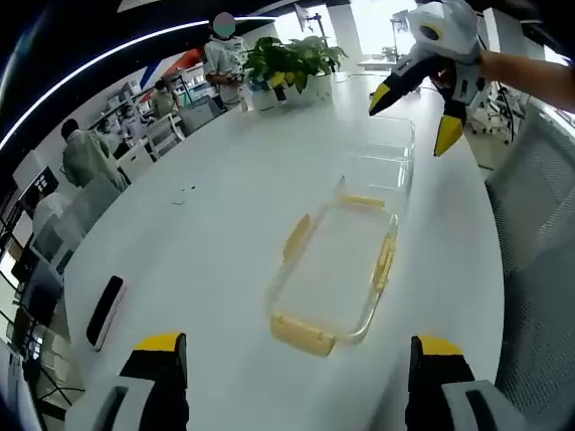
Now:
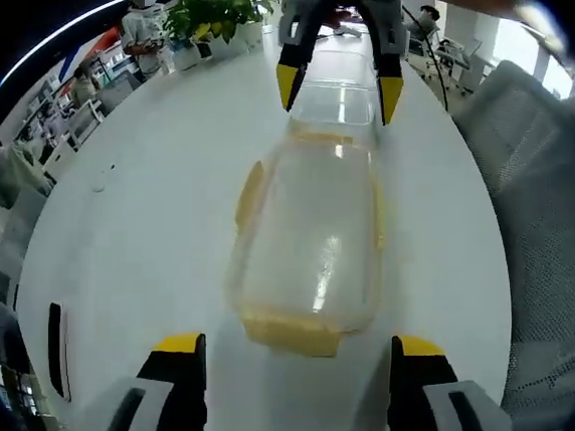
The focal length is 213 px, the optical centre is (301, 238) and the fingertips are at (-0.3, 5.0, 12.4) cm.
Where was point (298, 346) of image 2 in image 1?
[303, 344]
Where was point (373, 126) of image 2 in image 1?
[403, 192]
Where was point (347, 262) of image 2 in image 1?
[353, 296]
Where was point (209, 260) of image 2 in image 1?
[258, 278]
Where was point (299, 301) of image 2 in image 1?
[314, 316]
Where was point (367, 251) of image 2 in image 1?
[370, 290]
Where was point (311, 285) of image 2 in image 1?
[324, 306]
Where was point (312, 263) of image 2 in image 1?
[329, 292]
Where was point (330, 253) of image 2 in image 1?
[343, 288]
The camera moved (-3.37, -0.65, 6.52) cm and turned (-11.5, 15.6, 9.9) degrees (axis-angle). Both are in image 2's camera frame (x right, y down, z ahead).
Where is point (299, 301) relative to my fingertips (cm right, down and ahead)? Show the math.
Match in image 1: (314, 316)
Lens distortion: small
Corrected for the turn = (314, 316) rotated by (11.5, -15.6, -9.9) degrees = (266, 273)
Shift in x = 266 - 299 = -33 px
Pixels from centre = 266 - 301 = -35 px
Depth = (focal length * move right - pixels from centre * move ahead) / shift = (213 * (-3.37) - (-35) * 6.52) / (-33) = (-717.81 - (-228.2)) / (-33) = -489.61 / (-33) = 14.8 cm
Right of the camera ~ -0.1 cm
Down from the camera ~ 4.6 cm
Offset = (right, down, depth) - fingertips = (-0.1, 4.6, 14.8) - (-0.3, 5.0, 12.4) = (0.2, -0.4, 2.4) cm
Is that point where the fingertips would close? no
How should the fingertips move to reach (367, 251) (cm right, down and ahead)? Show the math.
Match in image 1: (370, 290)
Lens distortion: small
Corrected for the turn = (370, 290) rotated by (11.5, -15.6, -9.9) degrees = (313, 238)
Shift in x = 313 - 367 = -54 px
Pixels from centre = 313 - 301 = 12 px
Depth = (focal length * move right - pixels from centre * move ahead) / shift = (213 * (-3.37) - 12 * 6.52) / (-54) = (-717.81 - 78.24) / (-54) = -796.05 / (-54) = 14.7 cm
Right of the camera ~ 4.7 cm
Down from the camera ~ 1.0 cm
Offset = (right, down, depth) - fingertips = (4.7, 1.0, 14.7) - (-0.3, 5.0, 12.4) = (5.0, -4.0, 2.3) cm
Is that point where the fingertips would close? no
